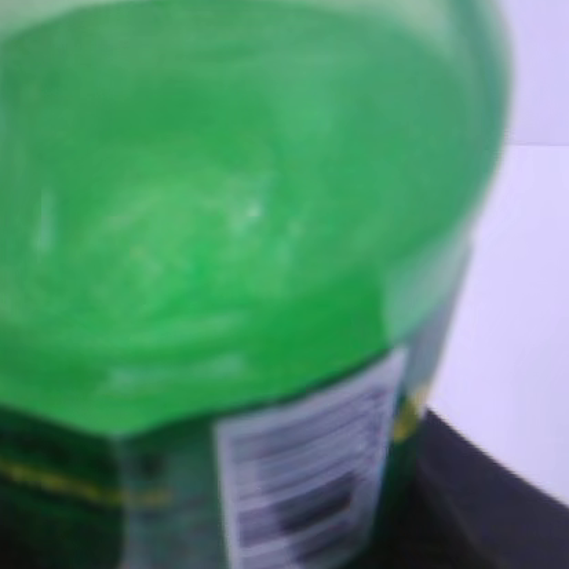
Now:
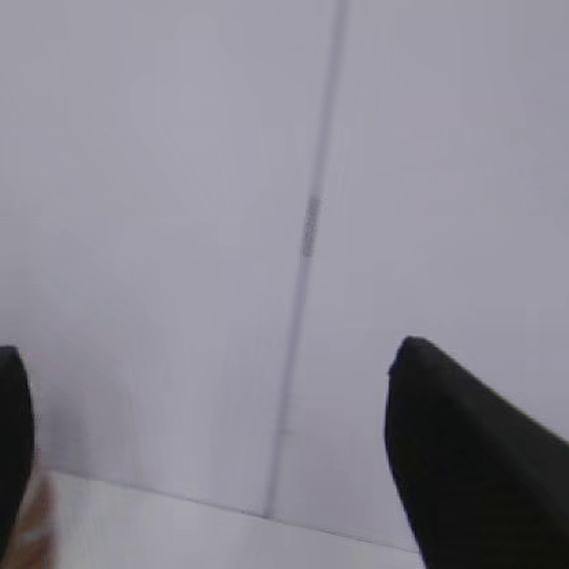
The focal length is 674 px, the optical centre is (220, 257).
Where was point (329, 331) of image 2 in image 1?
out of view
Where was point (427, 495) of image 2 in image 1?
on the gripper
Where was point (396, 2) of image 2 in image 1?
out of view
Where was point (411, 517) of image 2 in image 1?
on the gripper
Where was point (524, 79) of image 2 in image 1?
out of view
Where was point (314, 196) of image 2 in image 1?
out of view
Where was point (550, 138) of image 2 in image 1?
out of view
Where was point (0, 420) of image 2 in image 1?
on the gripper
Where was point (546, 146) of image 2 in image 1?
out of view
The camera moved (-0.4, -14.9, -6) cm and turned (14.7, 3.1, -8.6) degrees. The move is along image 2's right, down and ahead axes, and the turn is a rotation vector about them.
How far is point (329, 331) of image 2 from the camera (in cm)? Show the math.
Same point in image 1: out of view, so can't triangulate
Depth by eye ≈ 45.7 cm
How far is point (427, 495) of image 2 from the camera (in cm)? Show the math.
Same point in image 1: it moves with the camera, so can't triangulate
Depth by eye ≈ 10.5 cm
